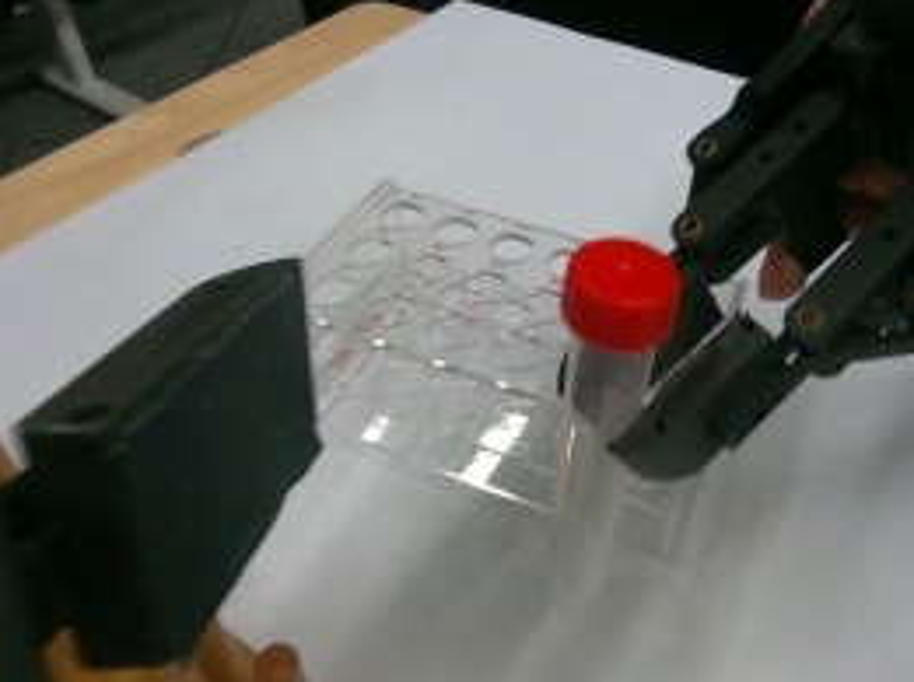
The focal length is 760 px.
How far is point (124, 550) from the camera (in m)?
0.065
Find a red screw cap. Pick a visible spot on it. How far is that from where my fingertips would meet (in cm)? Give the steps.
Where the fingertips would meet: pixel (635, 320), depth ≈ 11.4 cm
Red screw cap: pixel (618, 302), depth ≈ 13.1 cm
Ahead = object depth - fingertip depth = 13.1 - 11.4 = 1.7 cm
Right of the fingertips ≈ -0.1 cm
Down from the fingertips ≈ -0.2 cm
Distance = sqrt(ahead^2 + right^2 + down^2) = sqrt(1.7^2 + (-0.1)^2 + (-0.2)^2) = 1.7 cm
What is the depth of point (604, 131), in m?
0.493
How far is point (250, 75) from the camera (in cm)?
56.9
